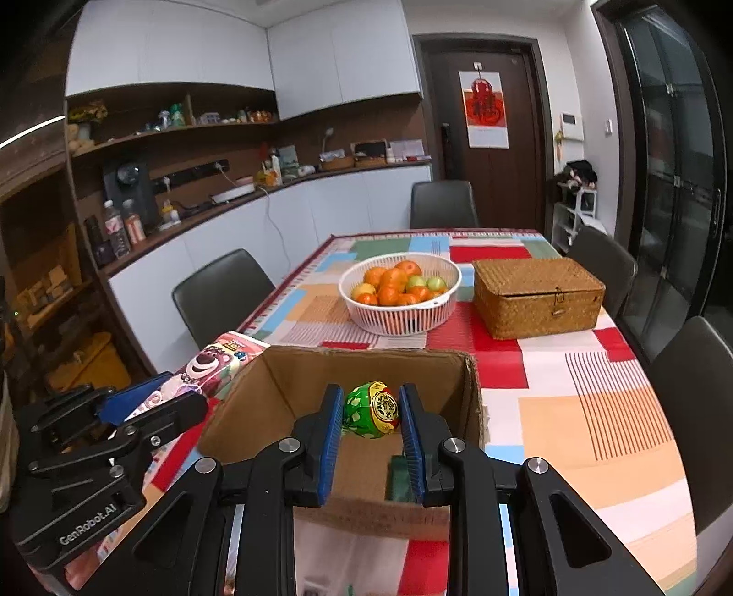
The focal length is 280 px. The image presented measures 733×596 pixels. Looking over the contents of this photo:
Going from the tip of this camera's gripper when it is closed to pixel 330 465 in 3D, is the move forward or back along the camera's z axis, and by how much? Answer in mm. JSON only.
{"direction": "back", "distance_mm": 47}

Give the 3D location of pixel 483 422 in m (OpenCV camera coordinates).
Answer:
(0.082, 0.078, 0.184)

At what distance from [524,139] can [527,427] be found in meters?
2.327

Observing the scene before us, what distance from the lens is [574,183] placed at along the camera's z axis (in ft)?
4.675

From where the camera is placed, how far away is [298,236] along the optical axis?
1815 mm

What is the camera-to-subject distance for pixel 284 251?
166.8cm

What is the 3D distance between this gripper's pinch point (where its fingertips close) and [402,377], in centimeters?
15.8

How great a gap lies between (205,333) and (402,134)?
1.880 meters

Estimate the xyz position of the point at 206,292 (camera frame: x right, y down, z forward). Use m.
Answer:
(-0.541, -0.076, 0.815)

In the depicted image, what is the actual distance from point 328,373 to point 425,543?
22.0cm

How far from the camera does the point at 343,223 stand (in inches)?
78.84

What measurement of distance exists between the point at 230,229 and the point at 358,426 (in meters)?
1.377

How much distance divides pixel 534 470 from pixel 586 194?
2.191 meters

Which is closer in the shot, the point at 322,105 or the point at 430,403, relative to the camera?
the point at 430,403

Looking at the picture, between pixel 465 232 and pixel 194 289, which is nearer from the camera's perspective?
pixel 194 289

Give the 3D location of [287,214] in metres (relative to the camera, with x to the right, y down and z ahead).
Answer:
(-0.535, -0.646, 1.673)

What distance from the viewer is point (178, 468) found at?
32.0 cm

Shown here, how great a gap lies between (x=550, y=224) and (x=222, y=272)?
89.86 inches

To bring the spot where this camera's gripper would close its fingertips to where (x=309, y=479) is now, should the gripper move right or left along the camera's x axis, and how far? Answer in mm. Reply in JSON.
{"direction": "left", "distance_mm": 19}

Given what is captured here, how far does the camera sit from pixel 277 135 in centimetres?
195.2

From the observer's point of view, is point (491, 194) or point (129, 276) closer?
point (129, 276)

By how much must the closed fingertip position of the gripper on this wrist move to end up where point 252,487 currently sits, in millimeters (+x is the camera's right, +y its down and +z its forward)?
(-33, 9, -69)

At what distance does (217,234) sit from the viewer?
3.720 ft

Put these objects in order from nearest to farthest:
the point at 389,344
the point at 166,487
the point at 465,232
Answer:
the point at 166,487
the point at 389,344
the point at 465,232

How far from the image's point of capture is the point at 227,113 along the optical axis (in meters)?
1.420

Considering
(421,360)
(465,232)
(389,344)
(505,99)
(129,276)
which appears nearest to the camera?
(421,360)

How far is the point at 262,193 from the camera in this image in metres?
1.420
